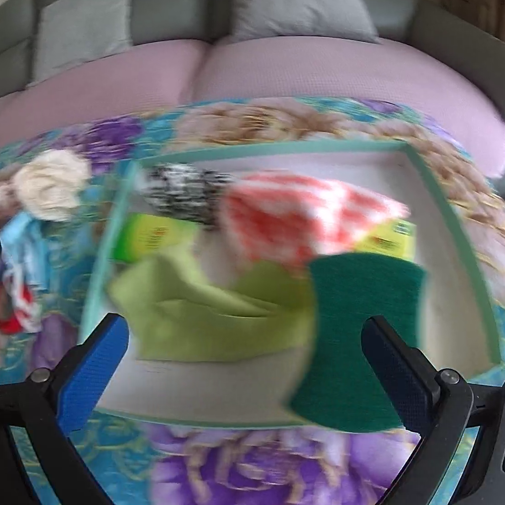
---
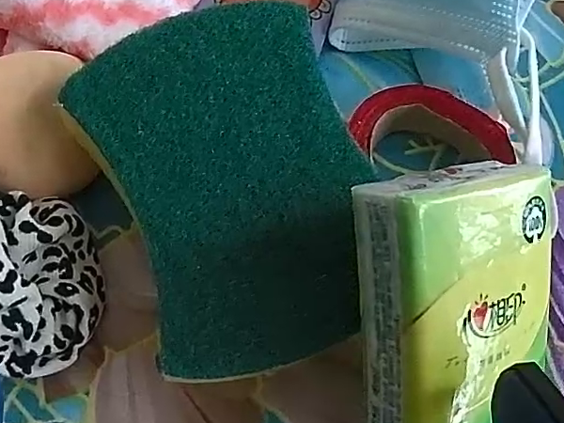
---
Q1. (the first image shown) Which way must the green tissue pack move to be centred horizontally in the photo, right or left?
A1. right

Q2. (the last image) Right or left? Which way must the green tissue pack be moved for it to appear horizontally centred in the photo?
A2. left

